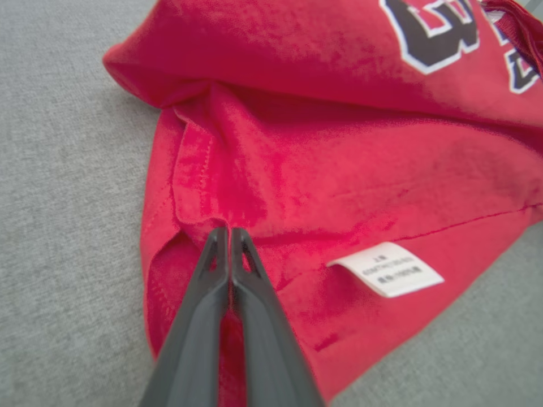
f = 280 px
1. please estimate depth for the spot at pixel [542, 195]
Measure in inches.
The spot at pixel [542, 195] sits about 6.6 inches away.
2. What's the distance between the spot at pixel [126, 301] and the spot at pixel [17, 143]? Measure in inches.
I get 3.5 inches.
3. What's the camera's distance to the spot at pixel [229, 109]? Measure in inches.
Estimated at 4.7 inches.
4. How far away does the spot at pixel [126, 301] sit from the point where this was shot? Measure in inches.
About 3.9 inches.
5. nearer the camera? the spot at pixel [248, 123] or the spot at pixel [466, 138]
The spot at pixel [248, 123], I think.
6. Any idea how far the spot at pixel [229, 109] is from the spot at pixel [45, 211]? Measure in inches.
The distance is about 3.5 inches.
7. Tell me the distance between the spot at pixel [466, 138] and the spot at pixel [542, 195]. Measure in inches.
About 2.5 inches, straight-line.
